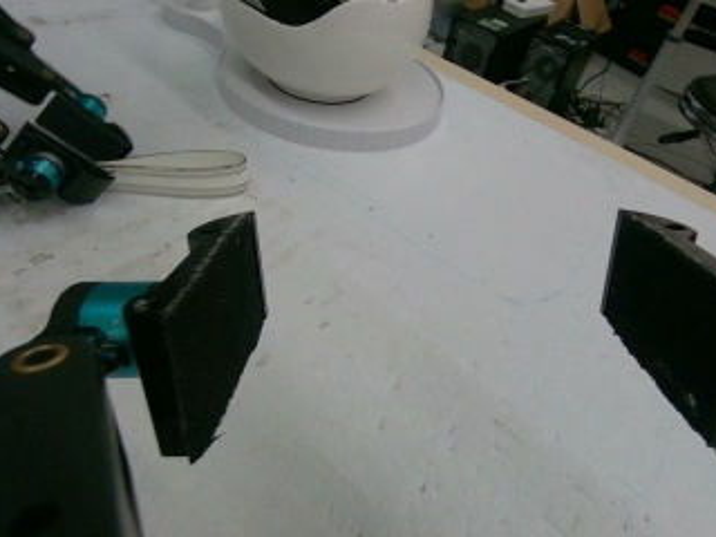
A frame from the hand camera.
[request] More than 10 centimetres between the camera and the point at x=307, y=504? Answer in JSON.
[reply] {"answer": true}
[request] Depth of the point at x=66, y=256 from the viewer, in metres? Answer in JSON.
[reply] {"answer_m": 0.223}
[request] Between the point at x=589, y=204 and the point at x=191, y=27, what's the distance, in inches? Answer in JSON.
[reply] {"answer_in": 13.2}
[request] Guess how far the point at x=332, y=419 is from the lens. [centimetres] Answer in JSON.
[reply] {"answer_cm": 18.4}
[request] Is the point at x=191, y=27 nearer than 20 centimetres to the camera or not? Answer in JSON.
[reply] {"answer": false}
